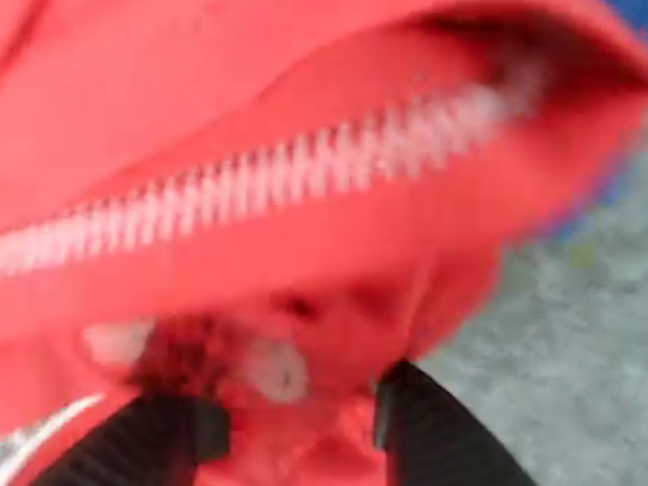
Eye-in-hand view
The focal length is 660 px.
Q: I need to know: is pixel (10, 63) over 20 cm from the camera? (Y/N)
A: N
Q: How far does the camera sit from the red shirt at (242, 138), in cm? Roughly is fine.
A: 9 cm
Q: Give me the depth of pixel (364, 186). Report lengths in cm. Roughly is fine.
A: 9 cm
